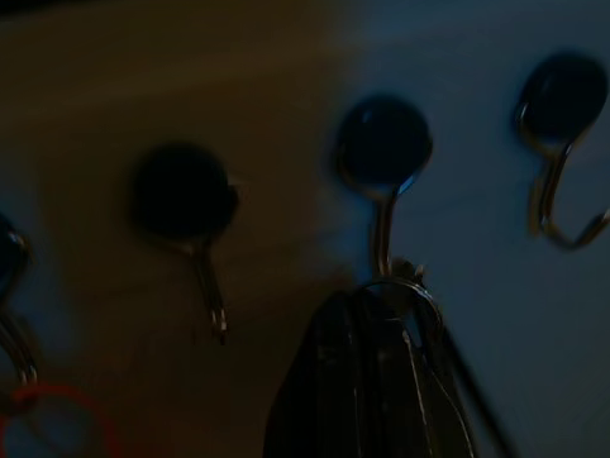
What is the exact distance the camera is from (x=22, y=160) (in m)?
0.09

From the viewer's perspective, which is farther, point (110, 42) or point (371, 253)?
point (371, 253)

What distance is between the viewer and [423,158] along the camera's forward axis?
102 mm

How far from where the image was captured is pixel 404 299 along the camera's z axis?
0.11 m

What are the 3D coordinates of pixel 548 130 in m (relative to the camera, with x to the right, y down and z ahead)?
(0.051, -0.020, 0.107)

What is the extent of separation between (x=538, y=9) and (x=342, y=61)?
0.04 m

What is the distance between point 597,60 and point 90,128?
99 mm

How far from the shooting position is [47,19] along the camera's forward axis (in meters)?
0.08

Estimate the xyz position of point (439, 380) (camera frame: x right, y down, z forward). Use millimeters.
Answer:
(23, 25, 84)

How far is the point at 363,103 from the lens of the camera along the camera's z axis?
9.7 centimetres

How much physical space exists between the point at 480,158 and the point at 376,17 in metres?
0.04

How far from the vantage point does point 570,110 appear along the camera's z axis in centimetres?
10.6

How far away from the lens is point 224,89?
0.09m

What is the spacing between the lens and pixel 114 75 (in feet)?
0.28

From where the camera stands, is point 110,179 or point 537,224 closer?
point 110,179

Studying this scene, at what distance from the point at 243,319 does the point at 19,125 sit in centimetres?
5.5

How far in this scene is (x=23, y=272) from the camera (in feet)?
0.31

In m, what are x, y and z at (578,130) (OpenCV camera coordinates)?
(0.059, -0.021, 0.108)

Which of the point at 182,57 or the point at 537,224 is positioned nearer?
the point at 182,57

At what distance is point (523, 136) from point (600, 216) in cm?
3.3

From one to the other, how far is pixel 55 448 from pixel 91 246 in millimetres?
51
